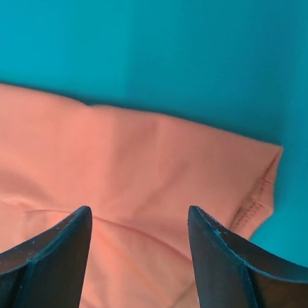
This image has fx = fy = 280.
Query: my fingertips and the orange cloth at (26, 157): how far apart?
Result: 5.9 in
